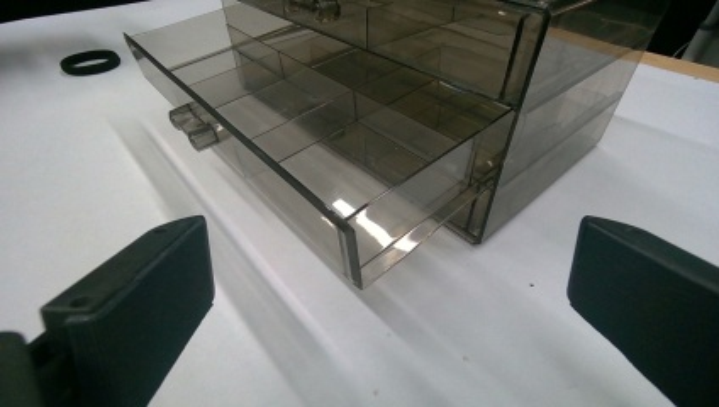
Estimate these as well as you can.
What depth would a depth sensor at the camera report for the spot at pixel x=672, y=183? (in centimeters)
Answer:
about 20.8 cm
Identify the one closer to the camera: the spot at pixel x=687, y=192 or the spot at pixel x=623, y=253.
Answer:
the spot at pixel x=623, y=253
From the camera, how far is the spot at pixel x=660, y=144? (in centimeters)
Answer:
about 23.7 cm
Depth reading at the spot at pixel x=233, y=345? (in centimeters)
Answer:
about 14.1 cm
What's the distance from my viewpoint to the spot at pixel x=450, y=200? (in centimeters)
Answer:
about 14.1 cm
How far away from the viewer does the spot at pixel x=285, y=158 sit? (in centimeters)
Answer:
about 23.1 cm
